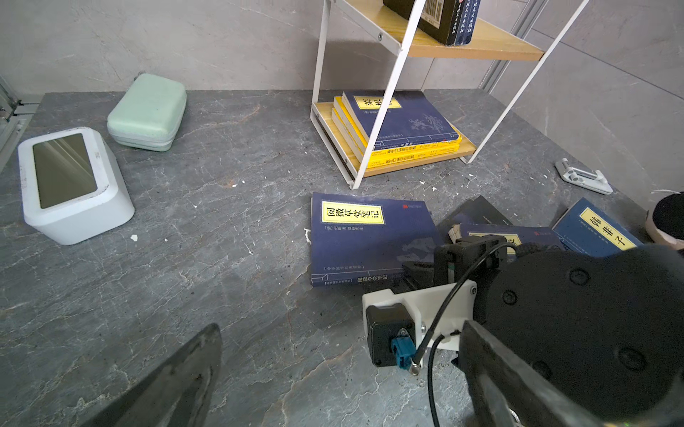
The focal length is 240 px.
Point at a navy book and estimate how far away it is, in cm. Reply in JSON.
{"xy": [369, 235], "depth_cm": 32.8}
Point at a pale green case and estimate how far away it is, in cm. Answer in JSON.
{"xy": [143, 120], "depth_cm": 34.4}
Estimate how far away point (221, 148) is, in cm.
40.3
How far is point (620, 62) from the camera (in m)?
0.584
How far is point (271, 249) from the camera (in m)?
0.309
